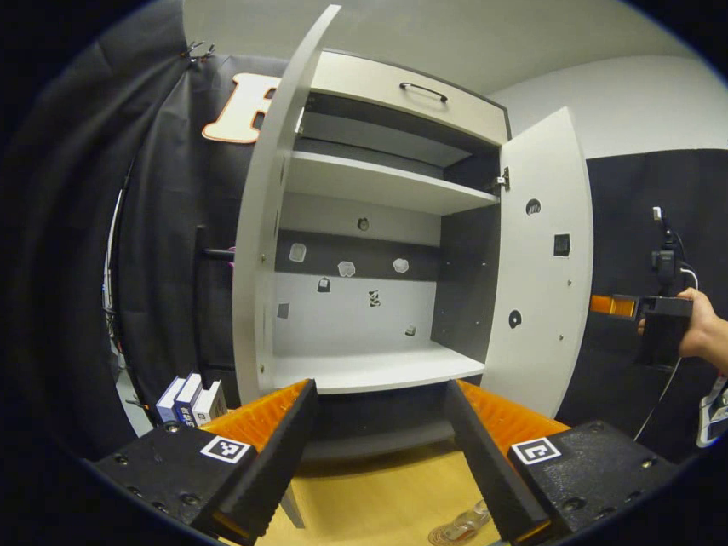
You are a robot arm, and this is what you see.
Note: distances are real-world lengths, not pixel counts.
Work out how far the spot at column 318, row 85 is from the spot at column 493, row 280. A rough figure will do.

0.60 meters.

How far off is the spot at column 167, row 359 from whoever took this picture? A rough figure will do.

0.62 meters.

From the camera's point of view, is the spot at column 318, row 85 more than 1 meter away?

Nope.

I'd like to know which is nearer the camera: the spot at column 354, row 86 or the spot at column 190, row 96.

The spot at column 354, row 86.

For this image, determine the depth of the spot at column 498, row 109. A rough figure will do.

0.53 meters.

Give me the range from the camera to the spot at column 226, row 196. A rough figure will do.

0.66 meters.

